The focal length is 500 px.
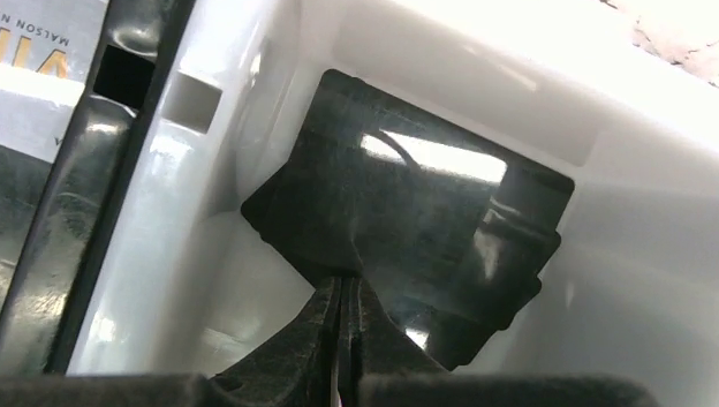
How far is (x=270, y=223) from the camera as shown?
15.1 cm

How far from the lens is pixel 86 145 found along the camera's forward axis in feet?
0.244

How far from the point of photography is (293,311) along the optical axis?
0.511ft

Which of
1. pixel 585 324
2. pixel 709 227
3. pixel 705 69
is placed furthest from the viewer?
pixel 705 69

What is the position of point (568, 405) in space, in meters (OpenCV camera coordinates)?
(0.014, 0.013, 0.032)

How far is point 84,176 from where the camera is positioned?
0.244 feet

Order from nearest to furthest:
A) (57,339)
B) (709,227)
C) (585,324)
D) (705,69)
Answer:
(57,339), (709,227), (585,324), (705,69)

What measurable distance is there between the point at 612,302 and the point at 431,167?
0.062 metres

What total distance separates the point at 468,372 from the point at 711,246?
0.085m

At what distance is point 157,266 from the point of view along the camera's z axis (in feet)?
0.260

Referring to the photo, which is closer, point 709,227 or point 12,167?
point 709,227

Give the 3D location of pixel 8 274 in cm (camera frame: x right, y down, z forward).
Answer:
(-10.3, 2.1, 14.6)

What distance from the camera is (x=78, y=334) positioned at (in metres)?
0.077

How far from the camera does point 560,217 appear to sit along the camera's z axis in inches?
6.18

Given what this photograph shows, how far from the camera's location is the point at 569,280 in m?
0.150

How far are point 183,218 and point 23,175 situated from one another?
9.3cm

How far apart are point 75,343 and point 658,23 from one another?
0.596ft

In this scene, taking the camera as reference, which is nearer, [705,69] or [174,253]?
[174,253]

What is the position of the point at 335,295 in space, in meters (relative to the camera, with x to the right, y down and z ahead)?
(-0.006, 0.024, 0.128)

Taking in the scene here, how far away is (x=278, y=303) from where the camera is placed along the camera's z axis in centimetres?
15.5

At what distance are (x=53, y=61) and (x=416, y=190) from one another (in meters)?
0.108

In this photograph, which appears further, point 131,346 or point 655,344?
point 655,344
